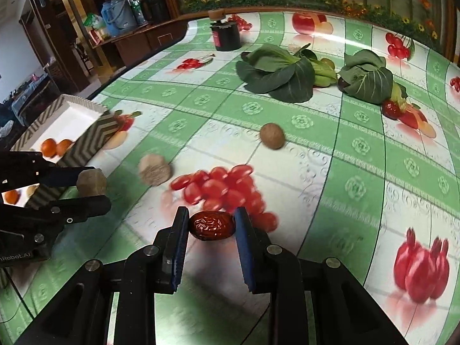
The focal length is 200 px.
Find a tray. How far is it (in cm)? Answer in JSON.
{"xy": [91, 131], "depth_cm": 21.2}
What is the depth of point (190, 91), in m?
0.265
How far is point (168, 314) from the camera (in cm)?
10.2
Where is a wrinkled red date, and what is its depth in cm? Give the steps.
Position in the image: (213, 224)
Endpoints: (212, 210), (212, 240)
Apparent size = 240 - 210 = 30 px
Real size ~ 1.8 cm
Depth = focal length * real size / apparent size = 200 * 1.8 / 30 = 12.0 cm
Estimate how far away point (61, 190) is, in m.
0.197
